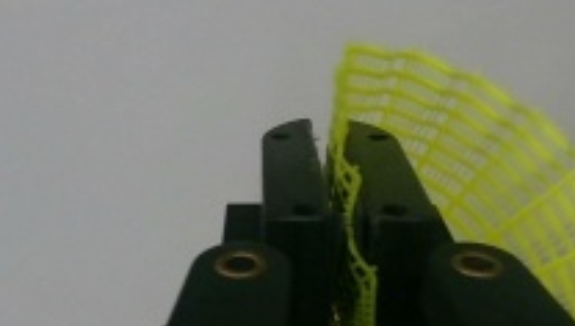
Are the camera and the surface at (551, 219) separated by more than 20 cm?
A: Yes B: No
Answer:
B
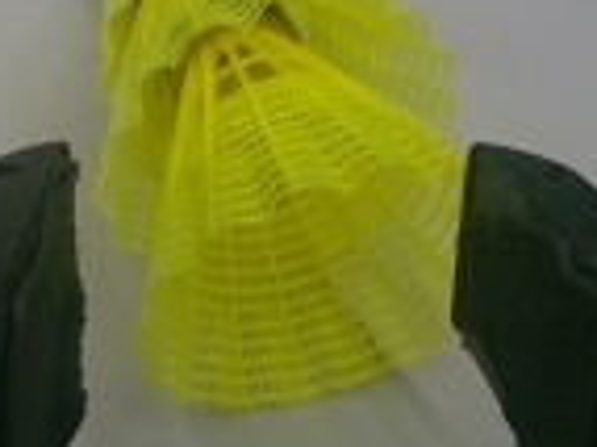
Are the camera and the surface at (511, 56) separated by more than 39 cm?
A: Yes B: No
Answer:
B
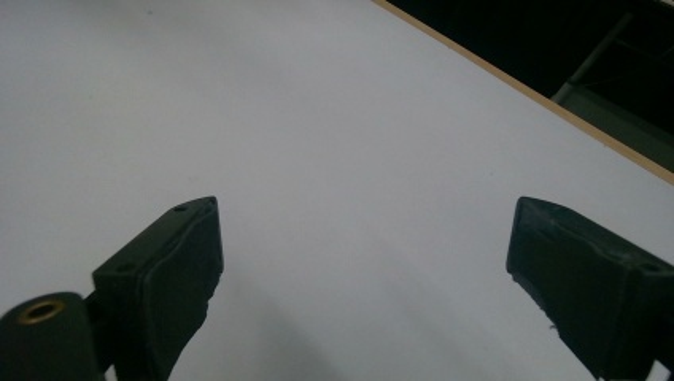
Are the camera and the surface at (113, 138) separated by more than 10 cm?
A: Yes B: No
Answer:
A
